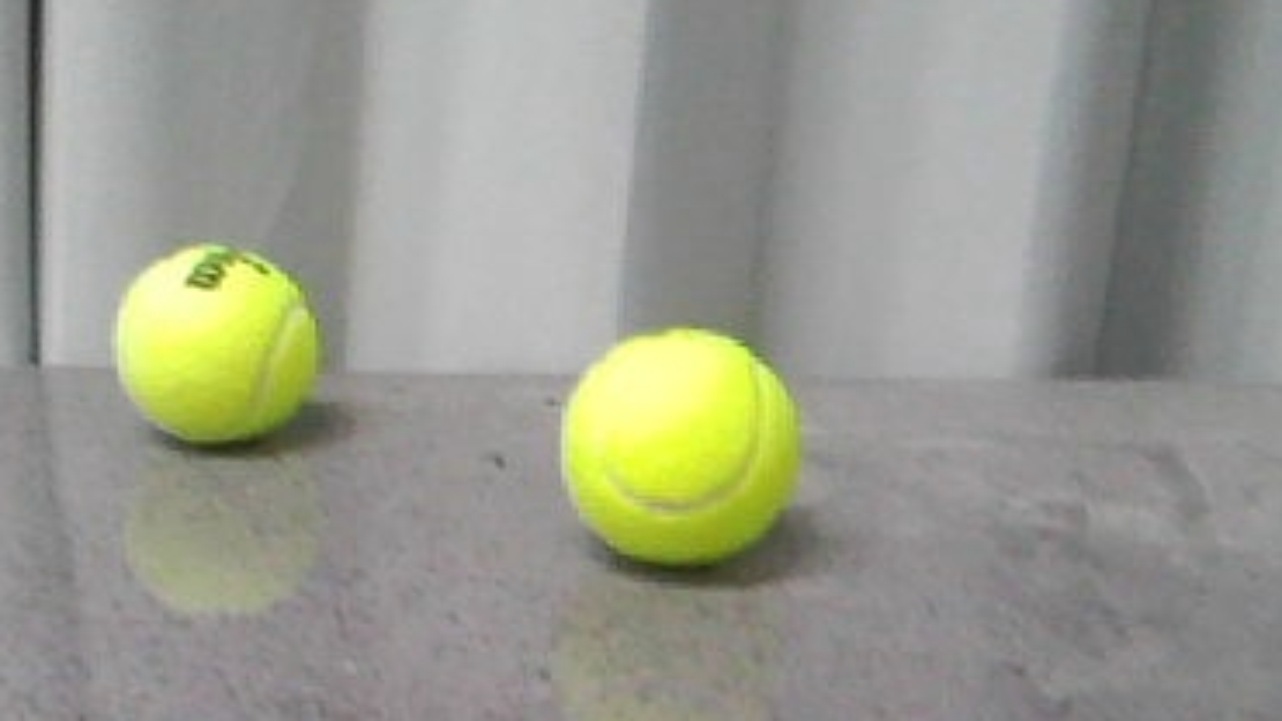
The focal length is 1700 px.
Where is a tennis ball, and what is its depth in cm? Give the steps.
Position in the image: (680, 428)
Opposite edges: (566, 447), (798, 447)
Size in the image = 798 - 566 = 232 px
Actual size ≈ 6.2 cm
Distance = focal length × actual size / size in the image = 1700 × 6.2 / 232 = 45.4 cm
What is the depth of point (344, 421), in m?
0.61
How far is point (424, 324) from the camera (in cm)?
68.0
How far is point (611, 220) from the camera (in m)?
0.65
